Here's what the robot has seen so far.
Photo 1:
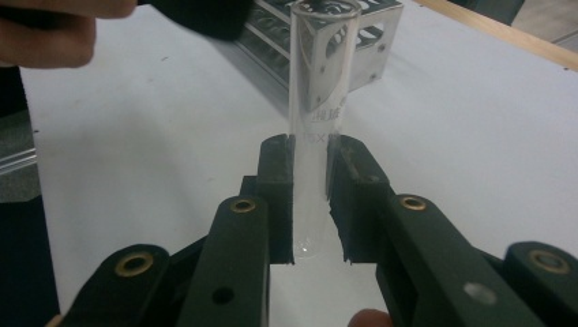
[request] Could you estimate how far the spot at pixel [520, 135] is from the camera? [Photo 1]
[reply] Roughly 25.5 cm from the viewpoint.
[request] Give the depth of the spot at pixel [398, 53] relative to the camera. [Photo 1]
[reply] Looks like 33.8 cm.
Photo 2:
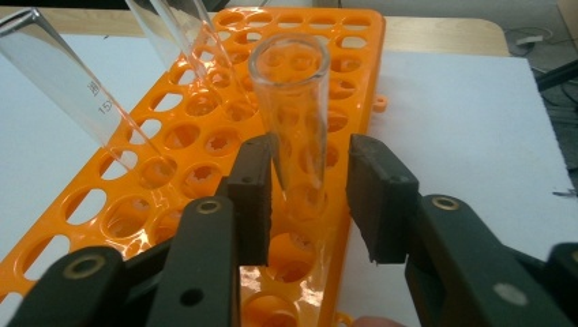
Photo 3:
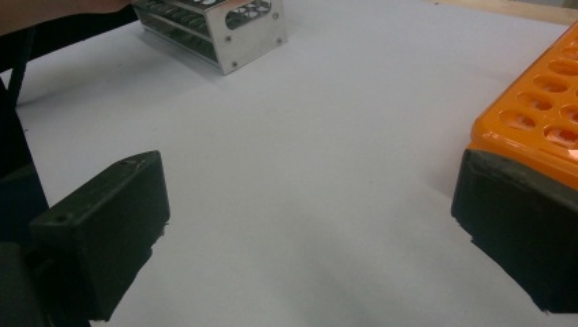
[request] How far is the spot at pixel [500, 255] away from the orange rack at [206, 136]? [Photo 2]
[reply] Around 12.1 cm.
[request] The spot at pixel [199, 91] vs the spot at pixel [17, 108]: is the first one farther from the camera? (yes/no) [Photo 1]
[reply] no
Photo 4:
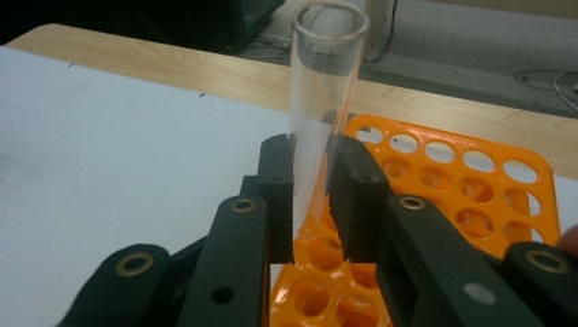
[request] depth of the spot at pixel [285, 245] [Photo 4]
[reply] Looks like 8.3 cm.
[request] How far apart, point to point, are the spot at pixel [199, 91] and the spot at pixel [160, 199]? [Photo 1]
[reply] Around 12.3 cm.
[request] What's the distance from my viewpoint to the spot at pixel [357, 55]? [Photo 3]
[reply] Somewhere near 33.7 cm.
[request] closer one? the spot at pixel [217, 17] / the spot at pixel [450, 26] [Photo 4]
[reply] That's the spot at pixel [217, 17].
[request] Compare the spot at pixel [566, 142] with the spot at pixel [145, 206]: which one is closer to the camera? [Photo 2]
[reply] It's the spot at pixel [145, 206].
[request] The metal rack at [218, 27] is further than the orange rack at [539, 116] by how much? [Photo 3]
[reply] It's 14.5 cm deeper.
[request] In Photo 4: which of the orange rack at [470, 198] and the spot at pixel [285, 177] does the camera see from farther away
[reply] The orange rack at [470, 198], it's more distant.
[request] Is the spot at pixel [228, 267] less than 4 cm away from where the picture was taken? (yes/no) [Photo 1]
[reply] no
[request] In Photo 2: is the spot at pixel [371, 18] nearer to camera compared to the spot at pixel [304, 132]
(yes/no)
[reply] no
